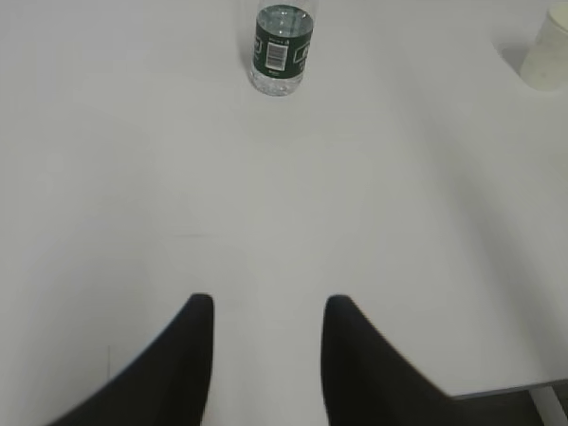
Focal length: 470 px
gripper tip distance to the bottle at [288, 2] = 412 mm.
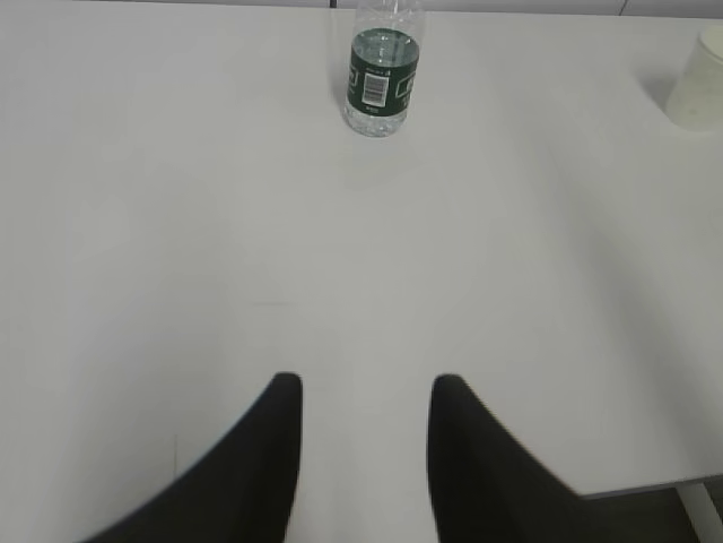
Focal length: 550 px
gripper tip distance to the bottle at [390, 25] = 412 mm.
